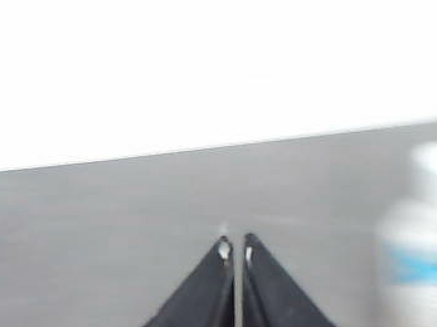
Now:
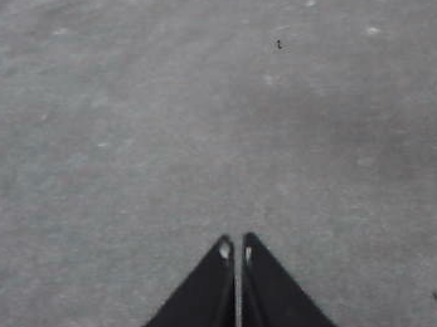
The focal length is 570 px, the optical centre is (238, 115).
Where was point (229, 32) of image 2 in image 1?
[135, 266]
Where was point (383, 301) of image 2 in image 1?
out of view
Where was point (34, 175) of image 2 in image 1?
out of view
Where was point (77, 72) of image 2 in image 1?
out of view
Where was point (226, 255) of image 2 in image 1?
on the gripper
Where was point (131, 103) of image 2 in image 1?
out of view
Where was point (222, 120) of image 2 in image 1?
out of view
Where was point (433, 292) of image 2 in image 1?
out of view
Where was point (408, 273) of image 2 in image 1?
out of view
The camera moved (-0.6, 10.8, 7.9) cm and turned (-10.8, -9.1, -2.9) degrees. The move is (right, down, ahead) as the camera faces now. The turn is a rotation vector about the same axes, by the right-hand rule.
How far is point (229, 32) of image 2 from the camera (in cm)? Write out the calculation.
Match in image 1: (135, 266)
Lens distortion: small
With the camera's turn undone = (135, 266) rotated by (10.8, 9.1, 2.9) degrees = (224, 151)
Disparity in y = 151 − 32 = 119 px
Pixels from centre = 151 − 115 = 36 px
Depth = (focal length × move down − pixels from centre × move ahead) / disparity = (570 × 10.8 − 36 × 7.9) / 119 = (6156 − 284.4) / 119 = 5871.6 / 119 = 49.3 cm
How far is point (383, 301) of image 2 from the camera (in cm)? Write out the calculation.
Match in image 1: out of view, so can't triangulate
Estimated depth ≈ 24.6 cm
